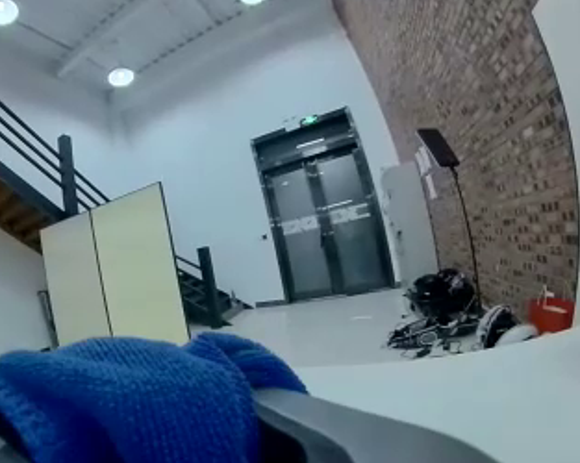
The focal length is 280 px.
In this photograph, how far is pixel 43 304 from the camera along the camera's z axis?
3.198 m

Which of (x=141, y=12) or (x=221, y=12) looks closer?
(x=141, y=12)

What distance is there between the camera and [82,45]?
13.191ft

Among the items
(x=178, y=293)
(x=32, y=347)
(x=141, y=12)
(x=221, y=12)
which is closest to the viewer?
(x=178, y=293)

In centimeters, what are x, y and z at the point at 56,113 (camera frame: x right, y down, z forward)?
(-448.5, -256.3, 406.8)

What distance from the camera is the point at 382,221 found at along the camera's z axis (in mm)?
5116

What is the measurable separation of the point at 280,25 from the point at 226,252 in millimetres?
4874

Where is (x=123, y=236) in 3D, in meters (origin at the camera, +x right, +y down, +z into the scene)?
(-1.554, 0.037, 2.319)

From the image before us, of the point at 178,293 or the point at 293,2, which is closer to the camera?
the point at 178,293

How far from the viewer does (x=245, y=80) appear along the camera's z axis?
5.429 metres

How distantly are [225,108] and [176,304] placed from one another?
4609 millimetres

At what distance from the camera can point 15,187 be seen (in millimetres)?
2272

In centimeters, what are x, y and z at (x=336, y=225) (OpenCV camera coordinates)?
(83.9, -11.7, 533.7)

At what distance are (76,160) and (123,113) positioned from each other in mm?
2172

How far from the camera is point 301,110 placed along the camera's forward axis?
529.8cm

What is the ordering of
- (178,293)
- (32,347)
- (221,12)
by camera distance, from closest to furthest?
(178,293), (32,347), (221,12)

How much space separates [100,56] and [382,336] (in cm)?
724.6

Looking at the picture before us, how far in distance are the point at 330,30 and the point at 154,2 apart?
3.382 metres

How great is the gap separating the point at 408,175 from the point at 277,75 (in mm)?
3172

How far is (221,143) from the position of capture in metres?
5.530

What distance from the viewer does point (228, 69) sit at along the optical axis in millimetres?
5477

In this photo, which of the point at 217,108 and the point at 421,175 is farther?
the point at 217,108

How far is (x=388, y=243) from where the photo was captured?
201.62 inches
